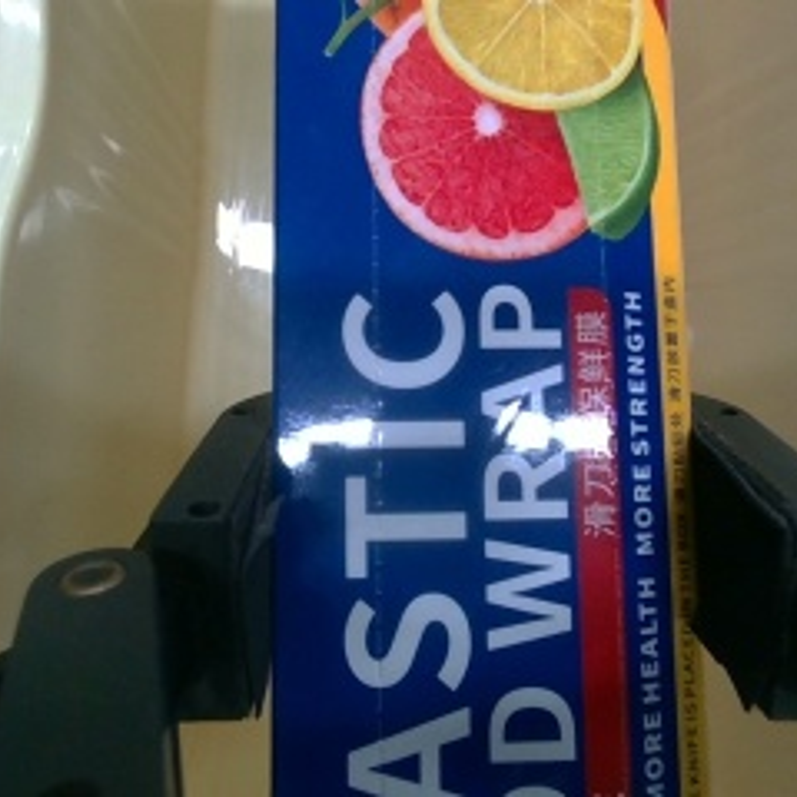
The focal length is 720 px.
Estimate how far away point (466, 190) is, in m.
0.091
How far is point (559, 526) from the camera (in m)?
0.086
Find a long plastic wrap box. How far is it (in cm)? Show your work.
Position in the image: (473, 413)
Edge pixels: (273, 398), (689, 398)
Apparent size = 689 - 273 = 416 px
True size ≈ 5.1 cm
Depth = focal length · true size / apparent size = 720 · 5.1 / 416 = 8.8 cm
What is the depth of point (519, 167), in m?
0.091
